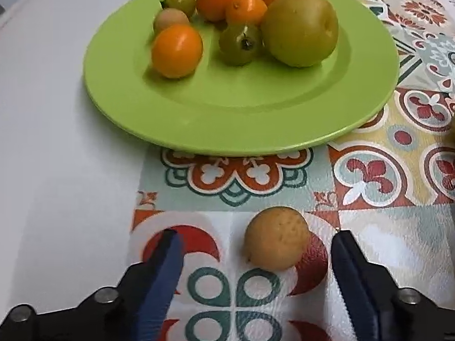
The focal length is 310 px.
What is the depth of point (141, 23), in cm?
21.9
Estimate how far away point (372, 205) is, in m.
0.149
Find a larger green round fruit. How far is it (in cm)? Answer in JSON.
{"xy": [301, 24], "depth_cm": 16.7}
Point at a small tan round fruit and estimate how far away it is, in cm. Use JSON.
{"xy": [275, 238], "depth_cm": 11.5}
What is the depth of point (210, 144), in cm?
14.2
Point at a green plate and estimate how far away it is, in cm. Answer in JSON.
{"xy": [264, 106], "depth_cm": 17.6}
